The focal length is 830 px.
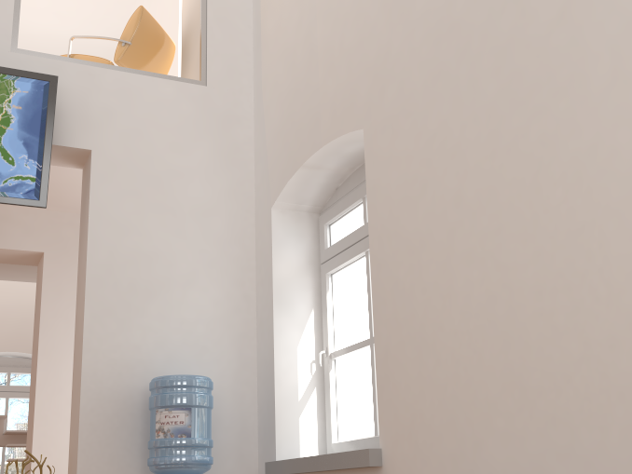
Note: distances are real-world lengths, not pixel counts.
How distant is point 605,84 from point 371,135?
64.6 inches

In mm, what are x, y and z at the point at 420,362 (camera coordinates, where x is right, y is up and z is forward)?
(454, -546, 3569)

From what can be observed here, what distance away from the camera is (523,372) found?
294 centimetres

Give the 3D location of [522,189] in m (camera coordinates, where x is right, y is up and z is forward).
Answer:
(0.76, 0.17, 3.05)

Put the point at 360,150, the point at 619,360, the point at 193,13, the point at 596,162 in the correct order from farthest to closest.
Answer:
the point at 193,13
the point at 360,150
the point at 596,162
the point at 619,360

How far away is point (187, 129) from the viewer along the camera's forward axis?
5.69 meters

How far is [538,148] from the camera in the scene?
2.99 metres

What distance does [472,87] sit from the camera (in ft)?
11.2

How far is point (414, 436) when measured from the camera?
3558 millimetres

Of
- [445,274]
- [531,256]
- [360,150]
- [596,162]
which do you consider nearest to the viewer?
[596,162]

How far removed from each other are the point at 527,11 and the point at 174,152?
303cm

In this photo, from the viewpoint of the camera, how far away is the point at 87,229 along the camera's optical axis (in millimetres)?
5229

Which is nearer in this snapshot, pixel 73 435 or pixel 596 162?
pixel 596 162

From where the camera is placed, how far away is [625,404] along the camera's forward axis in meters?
2.49

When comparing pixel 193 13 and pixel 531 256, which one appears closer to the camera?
pixel 531 256

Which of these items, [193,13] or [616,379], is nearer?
[616,379]

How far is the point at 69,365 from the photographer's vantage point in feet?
23.9

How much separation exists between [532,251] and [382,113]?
1.41m

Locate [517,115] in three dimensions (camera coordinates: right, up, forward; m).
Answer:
(0.76, 0.45, 3.12)

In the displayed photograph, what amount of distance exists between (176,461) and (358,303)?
1.62m

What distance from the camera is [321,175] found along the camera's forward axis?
516 centimetres

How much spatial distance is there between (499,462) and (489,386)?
278 millimetres

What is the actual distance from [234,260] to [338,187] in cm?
87
